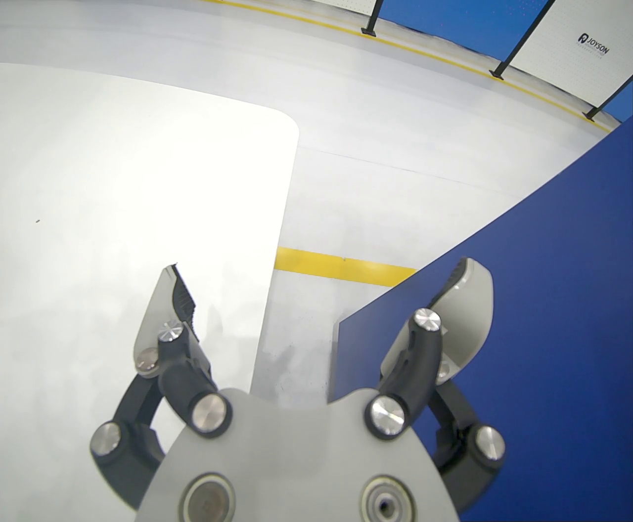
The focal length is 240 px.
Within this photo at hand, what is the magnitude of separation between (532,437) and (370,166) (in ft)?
3.971

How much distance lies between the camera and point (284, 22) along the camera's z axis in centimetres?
181.2

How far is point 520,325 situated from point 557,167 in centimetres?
227.2

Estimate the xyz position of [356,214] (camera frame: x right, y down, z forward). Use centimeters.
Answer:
(19.8, -15.6, 104.5)

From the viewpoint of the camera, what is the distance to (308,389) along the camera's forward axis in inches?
28.25

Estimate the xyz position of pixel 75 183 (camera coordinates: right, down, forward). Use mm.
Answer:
(-247, -69, 232)

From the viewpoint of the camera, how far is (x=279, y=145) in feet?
1.041

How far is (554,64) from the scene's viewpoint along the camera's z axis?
202.2cm

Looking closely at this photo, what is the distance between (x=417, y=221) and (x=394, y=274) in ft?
1.064

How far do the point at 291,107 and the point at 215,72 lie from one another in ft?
1.684

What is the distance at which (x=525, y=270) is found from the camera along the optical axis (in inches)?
7.66

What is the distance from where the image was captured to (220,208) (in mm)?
253

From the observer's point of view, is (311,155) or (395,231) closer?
(395,231)

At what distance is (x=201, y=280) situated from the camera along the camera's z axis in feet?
0.698

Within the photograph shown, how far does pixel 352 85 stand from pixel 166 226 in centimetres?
174.4

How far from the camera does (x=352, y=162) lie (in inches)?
47.08

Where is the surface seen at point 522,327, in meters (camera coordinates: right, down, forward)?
(0.170, 0.062, 0.180)

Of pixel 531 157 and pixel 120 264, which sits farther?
pixel 531 157

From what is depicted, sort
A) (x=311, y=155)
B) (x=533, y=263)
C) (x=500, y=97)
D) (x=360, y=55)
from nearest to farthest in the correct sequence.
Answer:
(x=533, y=263) < (x=311, y=155) < (x=360, y=55) < (x=500, y=97)

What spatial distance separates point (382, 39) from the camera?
2.010 m

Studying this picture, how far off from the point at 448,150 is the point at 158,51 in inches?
73.89

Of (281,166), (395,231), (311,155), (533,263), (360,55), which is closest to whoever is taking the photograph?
(533,263)

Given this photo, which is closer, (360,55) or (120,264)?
(120,264)
